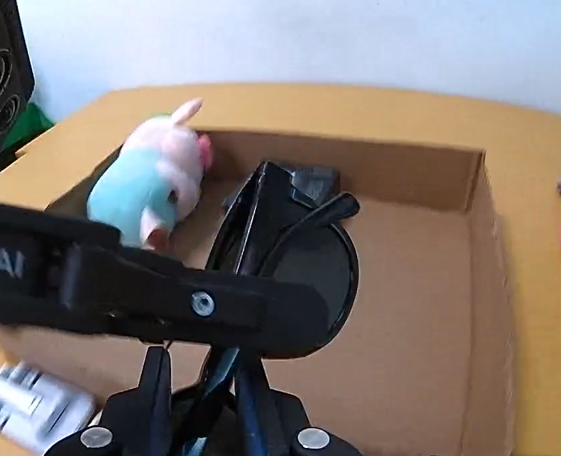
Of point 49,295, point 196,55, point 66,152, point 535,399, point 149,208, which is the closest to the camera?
point 49,295

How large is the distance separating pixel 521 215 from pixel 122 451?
1.771 feet

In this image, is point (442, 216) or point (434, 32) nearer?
point (442, 216)

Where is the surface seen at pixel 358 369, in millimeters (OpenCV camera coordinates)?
(66, 111, 310)

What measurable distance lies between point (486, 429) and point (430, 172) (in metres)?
0.303

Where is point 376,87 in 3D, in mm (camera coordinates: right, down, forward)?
(229, -320, 890)

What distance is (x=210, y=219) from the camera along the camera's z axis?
48.2 cm

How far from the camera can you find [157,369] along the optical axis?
10.2 centimetres

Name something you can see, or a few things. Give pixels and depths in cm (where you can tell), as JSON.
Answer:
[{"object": "blue-pink plush", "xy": [150, 185], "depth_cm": 39.5}, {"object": "box", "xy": [477, 325], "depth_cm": 32.0}, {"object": "sunglasses", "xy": [310, 272]}]

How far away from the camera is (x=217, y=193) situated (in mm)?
527

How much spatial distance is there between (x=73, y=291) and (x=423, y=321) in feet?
1.100

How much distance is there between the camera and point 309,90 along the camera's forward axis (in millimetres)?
902

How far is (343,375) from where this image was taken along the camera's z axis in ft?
1.005

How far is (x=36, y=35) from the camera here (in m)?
1.020

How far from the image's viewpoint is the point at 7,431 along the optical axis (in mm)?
252

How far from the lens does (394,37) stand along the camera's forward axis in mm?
818

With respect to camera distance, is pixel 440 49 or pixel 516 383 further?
pixel 440 49
